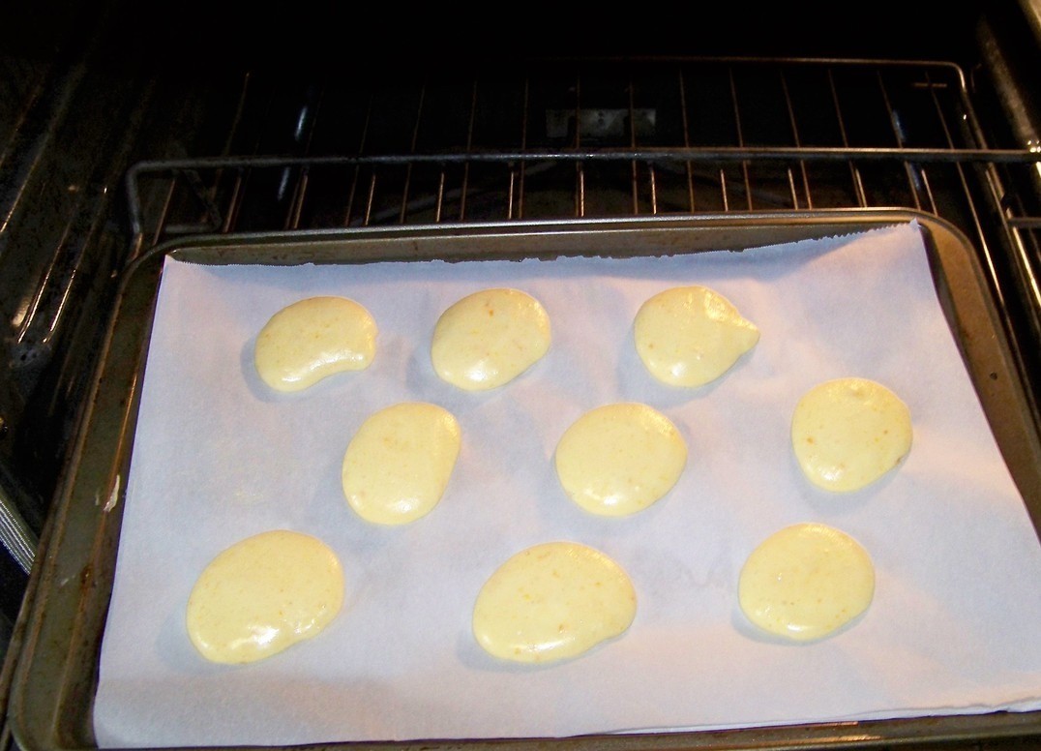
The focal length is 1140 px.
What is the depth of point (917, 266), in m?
0.511
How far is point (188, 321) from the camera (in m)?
0.519
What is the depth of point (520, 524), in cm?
47.0
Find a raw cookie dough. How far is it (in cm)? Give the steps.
Location: (551, 604)
Endpoints: (473, 623), (631, 584)
Apparent size = √((631 - 473)² + (623 - 584)²) = 163 px
Physical size ≈ 6.4 cm
Depth = focal length × physical size / apparent size = 1140 × 6.4 / 163 = 44.8 cm
